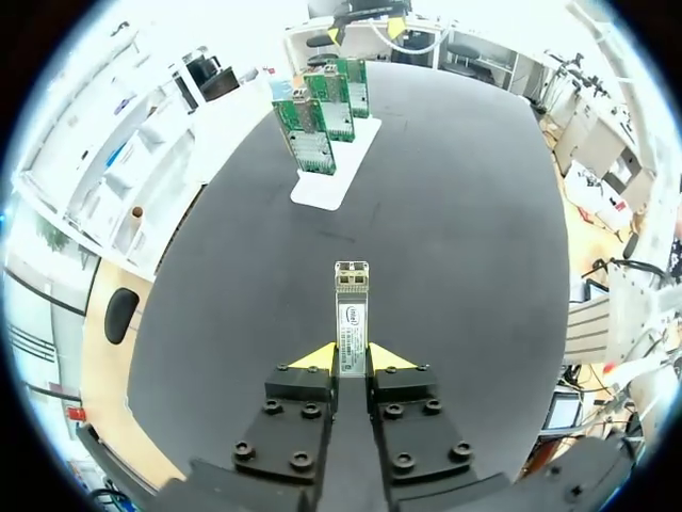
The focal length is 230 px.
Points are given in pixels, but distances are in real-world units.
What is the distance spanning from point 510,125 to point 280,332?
2.077 feet

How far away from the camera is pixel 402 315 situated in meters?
0.248

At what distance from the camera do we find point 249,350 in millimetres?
247

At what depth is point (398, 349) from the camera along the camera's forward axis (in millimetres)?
233

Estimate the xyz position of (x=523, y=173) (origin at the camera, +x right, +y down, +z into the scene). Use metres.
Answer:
(0.325, -0.165, 0.306)

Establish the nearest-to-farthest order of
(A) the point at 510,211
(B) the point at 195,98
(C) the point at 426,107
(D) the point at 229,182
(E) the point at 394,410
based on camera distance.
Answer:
(E) the point at 394,410 → (A) the point at 510,211 → (D) the point at 229,182 → (C) the point at 426,107 → (B) the point at 195,98

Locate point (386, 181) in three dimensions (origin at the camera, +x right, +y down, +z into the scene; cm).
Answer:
(5.3, -12.0, 32.2)

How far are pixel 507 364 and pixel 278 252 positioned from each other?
0.336 m

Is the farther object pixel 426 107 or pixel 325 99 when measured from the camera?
pixel 426 107

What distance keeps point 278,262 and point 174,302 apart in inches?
8.23

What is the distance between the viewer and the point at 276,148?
386 millimetres

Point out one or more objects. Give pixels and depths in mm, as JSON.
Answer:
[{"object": "optical module", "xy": [352, 307], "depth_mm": 98}]

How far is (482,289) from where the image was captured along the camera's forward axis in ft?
0.807

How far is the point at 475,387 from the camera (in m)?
0.201

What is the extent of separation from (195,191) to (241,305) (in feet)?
5.035

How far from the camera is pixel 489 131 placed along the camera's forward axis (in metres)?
0.354

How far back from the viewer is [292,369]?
0.267 feet

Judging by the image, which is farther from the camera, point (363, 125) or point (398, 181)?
point (363, 125)
